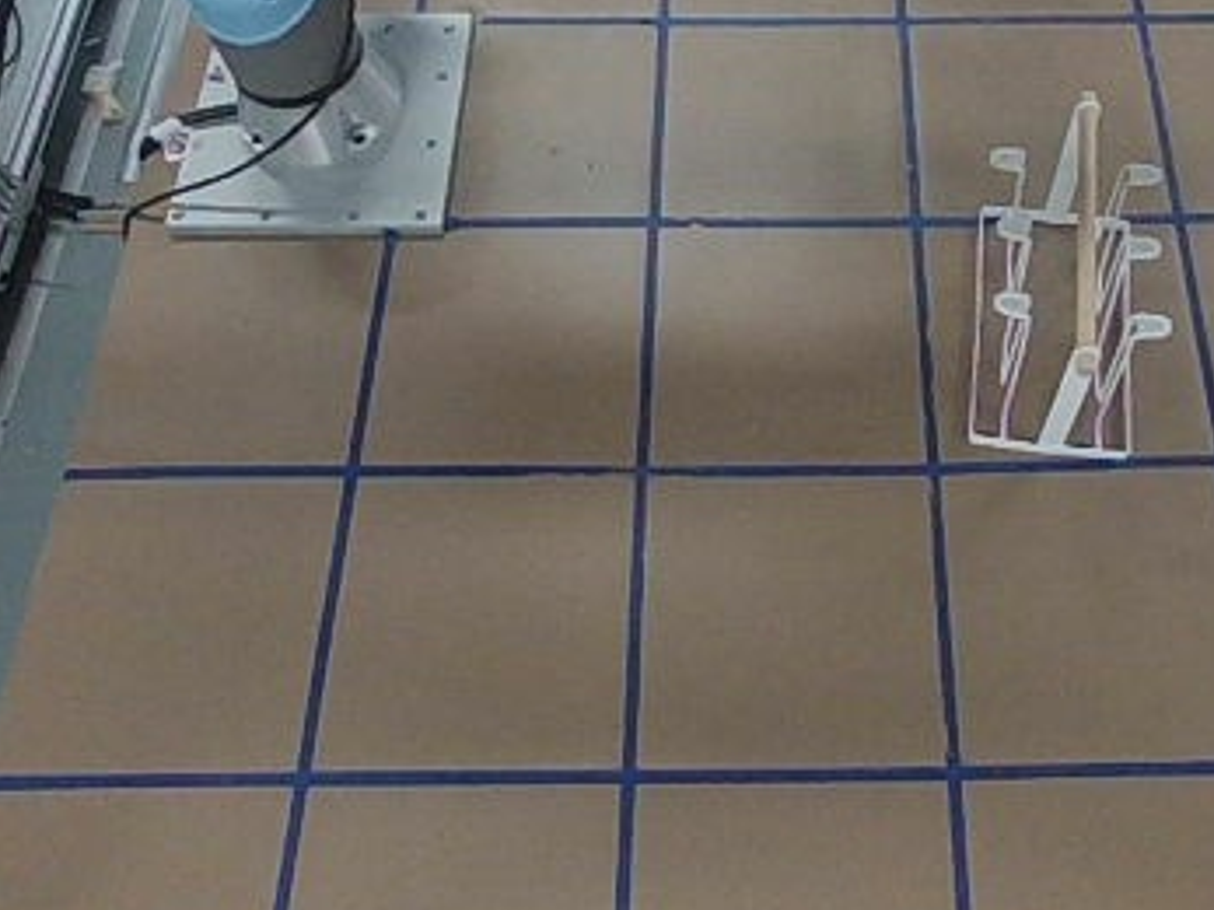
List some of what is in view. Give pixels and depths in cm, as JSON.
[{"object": "white wire cup rack", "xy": [1047, 278], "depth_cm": 114.5}]
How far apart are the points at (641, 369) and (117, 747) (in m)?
0.485
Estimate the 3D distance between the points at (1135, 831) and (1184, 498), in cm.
26.0
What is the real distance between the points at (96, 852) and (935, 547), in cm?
65.0
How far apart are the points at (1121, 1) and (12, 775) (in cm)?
117.2
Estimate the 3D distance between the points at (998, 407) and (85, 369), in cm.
78.2
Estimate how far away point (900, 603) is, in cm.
100.5
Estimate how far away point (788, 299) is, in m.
1.141
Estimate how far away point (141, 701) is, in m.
0.975
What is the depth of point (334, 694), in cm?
97.5
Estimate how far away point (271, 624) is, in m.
1.002
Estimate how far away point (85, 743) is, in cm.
95.7
